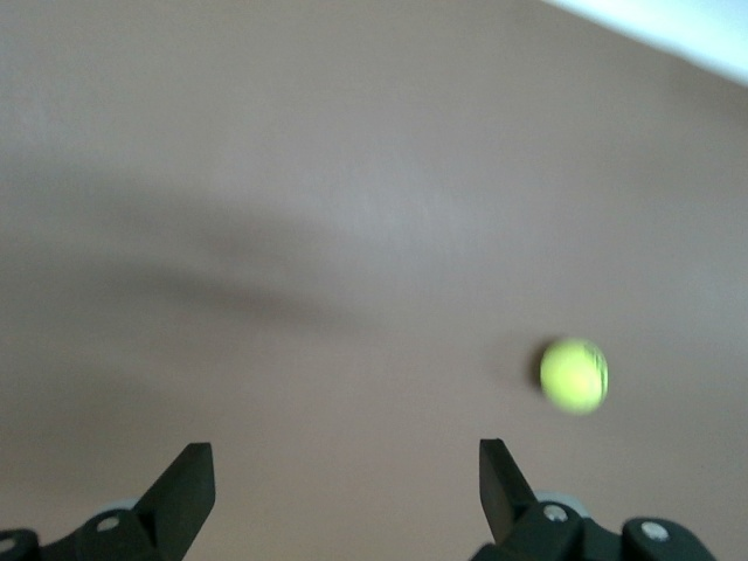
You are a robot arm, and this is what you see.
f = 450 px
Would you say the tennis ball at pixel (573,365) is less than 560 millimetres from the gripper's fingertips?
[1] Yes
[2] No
1

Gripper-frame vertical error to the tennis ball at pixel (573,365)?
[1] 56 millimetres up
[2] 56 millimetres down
2

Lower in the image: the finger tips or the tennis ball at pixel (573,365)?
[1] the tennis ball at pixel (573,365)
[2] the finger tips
2

